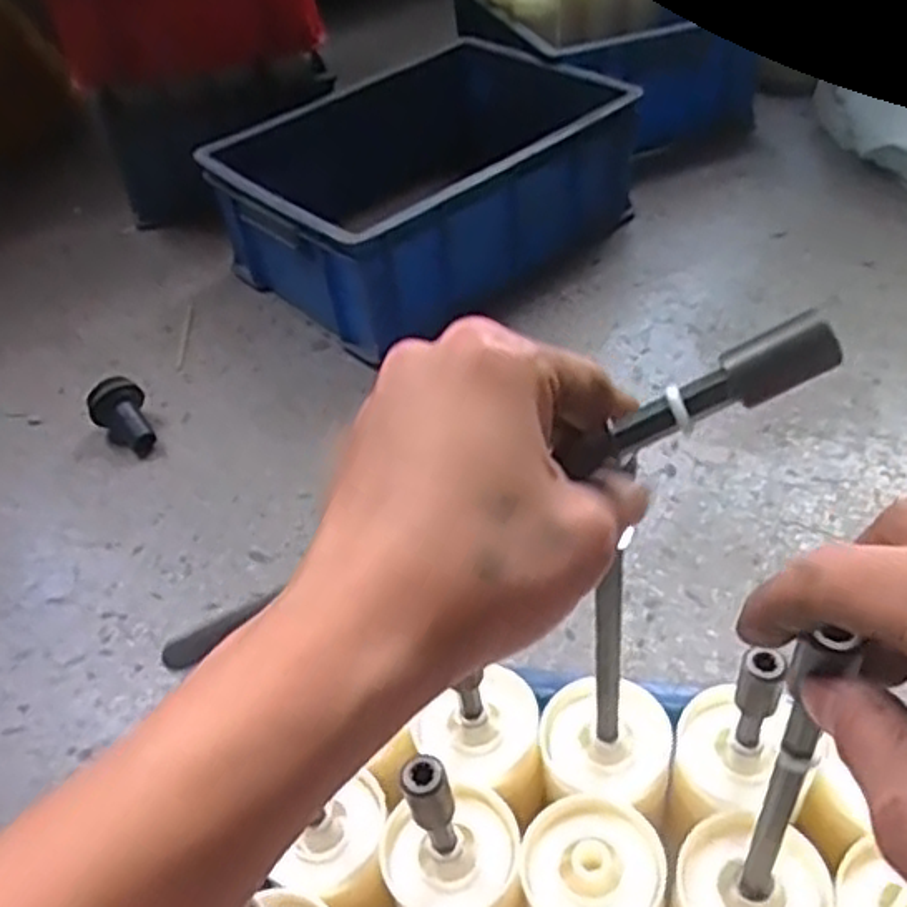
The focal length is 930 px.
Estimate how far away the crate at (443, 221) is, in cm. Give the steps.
Edge pixels: (235, 268), (641, 97)
True size ≈ 49.5 cm
Size in pixels = √((641 - 235)² + (268 - 97)²) = 441 px
Depth = focal length × true size / size in pixels = 930 × 49.5 / 441 = 104.4 cm
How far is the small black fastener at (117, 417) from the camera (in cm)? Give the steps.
Edge pixels: (95, 385), (154, 448)
True size ≈ 8.1 cm
Size in pixels = √((154 - 95)² + (448 - 385)²) = 86 px
Depth = focal length × true size / size in pixels = 930 × 8.1 / 86 = 87.6 cm
